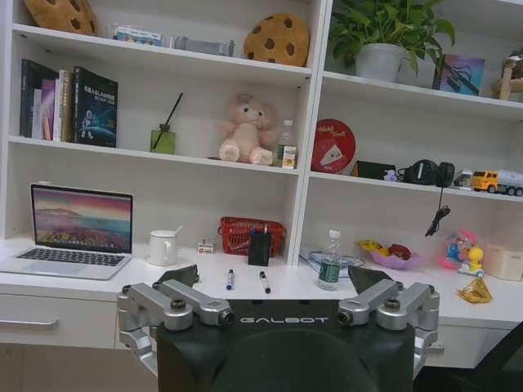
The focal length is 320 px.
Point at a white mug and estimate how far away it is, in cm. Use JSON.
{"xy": [162, 248], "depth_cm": 97.4}
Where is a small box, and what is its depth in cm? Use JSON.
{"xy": [503, 265], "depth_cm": 128.5}
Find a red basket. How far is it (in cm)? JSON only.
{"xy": [234, 229], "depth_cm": 117.5}
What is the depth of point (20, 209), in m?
1.12
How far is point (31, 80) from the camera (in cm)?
106.0
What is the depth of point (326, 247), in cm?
139.8
